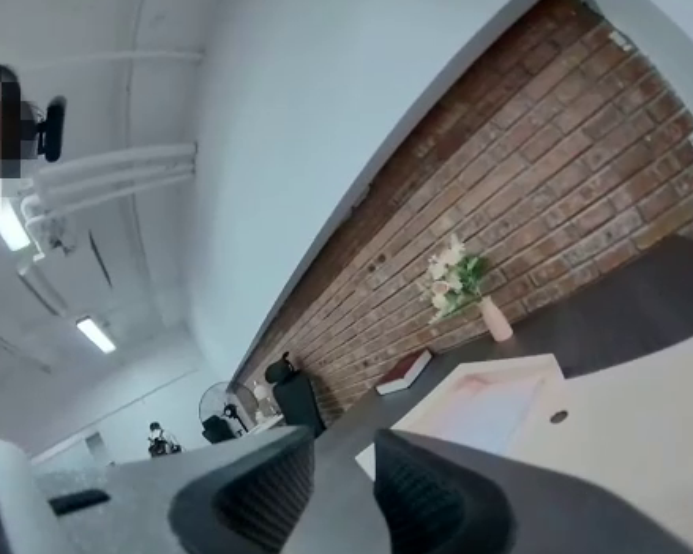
Can you see whether the spot at pixel (354,433) or the spot at pixel (267,319) is farther from the camera?
the spot at pixel (267,319)
I need to know which of the spot at pixel (457,240) and the spot at pixel (247,414) is farther from the camera.
the spot at pixel (247,414)
Relative to the camera, is the spot at pixel (158,310) nearer than the spot at pixel (297,185)?
nope
i need the depth for the spot at pixel (213,336)
approximately 2.87 metres
